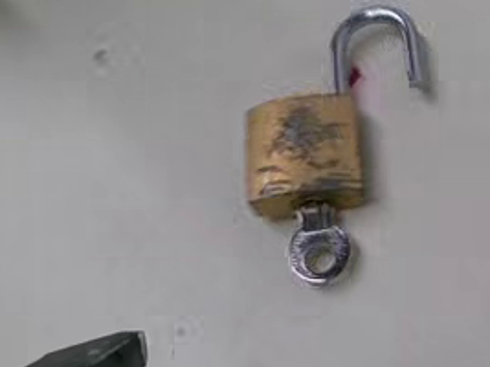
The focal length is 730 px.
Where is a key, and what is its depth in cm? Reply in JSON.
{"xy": [322, 248], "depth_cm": 14.4}
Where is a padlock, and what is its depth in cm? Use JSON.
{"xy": [305, 155], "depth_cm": 14.2}
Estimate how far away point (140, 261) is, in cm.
15.1
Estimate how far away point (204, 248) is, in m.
0.149
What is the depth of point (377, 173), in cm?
14.8
